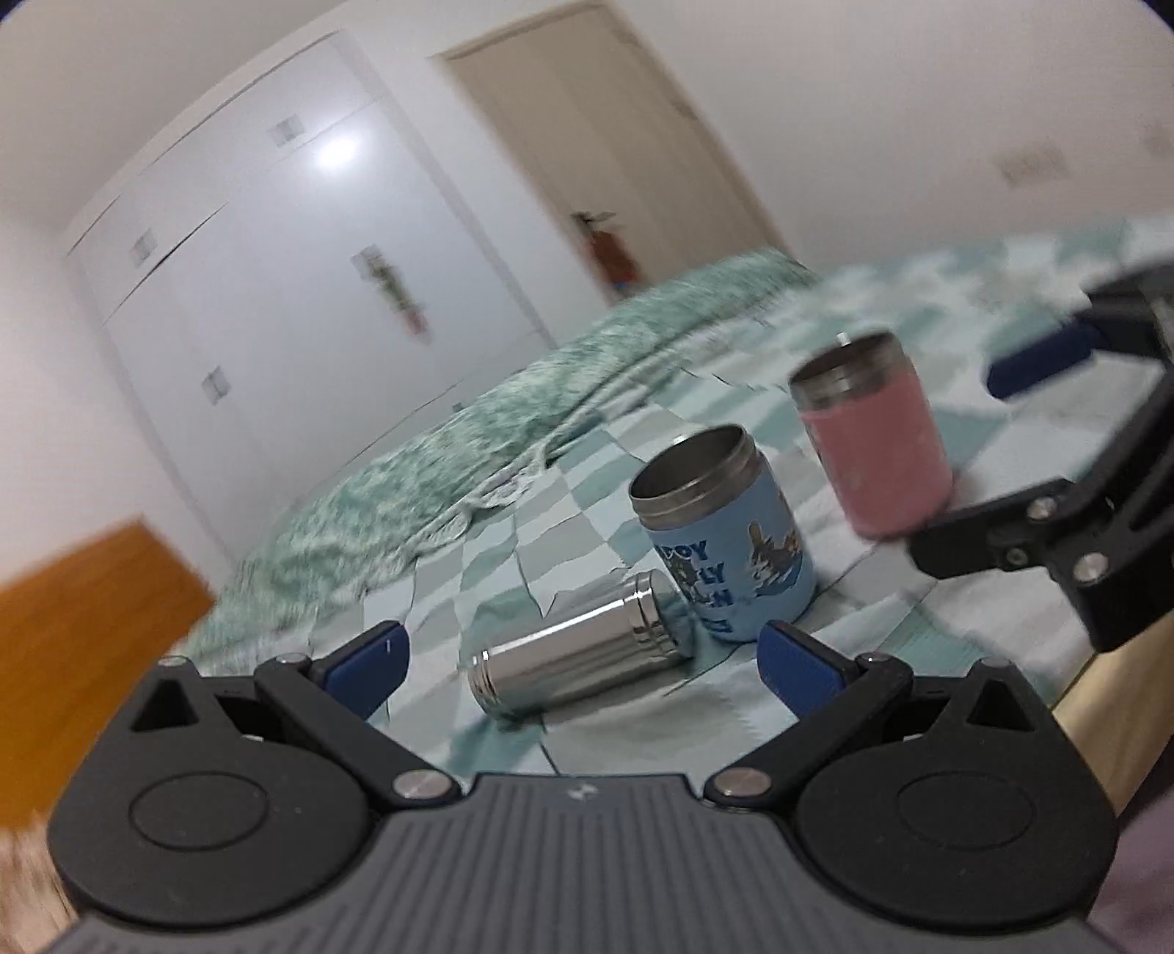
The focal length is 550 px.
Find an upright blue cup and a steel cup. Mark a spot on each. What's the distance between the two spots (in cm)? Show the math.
Upright blue cup: pixel (726, 535), depth: about 28.6 cm
Steel cup: pixel (579, 664), depth: about 34.4 cm
Difference across the image: about 11.9 cm
Depth difference = 34.4 - 28.6 = 5.8 cm
Straight-line distance = sqrt(difference across the image^2 + depth difference^2) = sqrt(11.9^2 + 5.8^2) = 13.2 cm
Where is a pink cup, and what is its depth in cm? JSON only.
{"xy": [872, 439], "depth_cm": 28.9}
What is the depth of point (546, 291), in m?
2.21
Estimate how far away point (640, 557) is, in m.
0.50
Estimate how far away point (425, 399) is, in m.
2.19
